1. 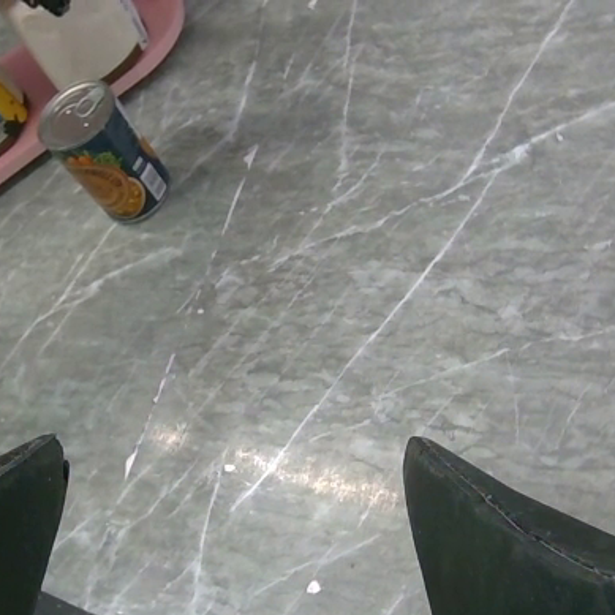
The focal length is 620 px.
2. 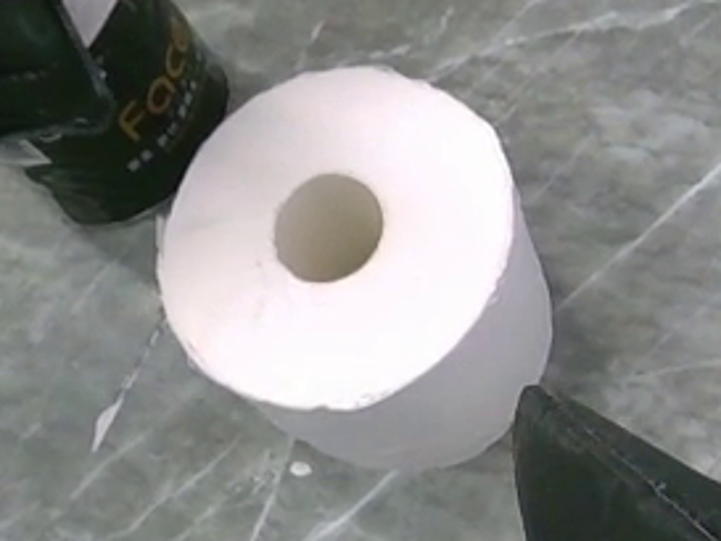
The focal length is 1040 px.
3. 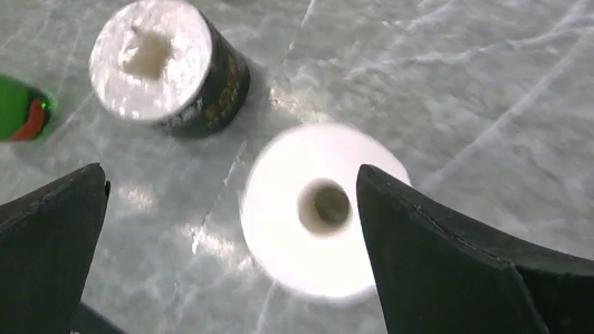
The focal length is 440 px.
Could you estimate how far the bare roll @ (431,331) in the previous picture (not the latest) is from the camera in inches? Around 11.4 in.
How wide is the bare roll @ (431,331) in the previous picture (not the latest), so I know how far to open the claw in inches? Around 5.5 in.
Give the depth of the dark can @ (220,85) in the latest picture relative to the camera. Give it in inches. Around 13.6 in.
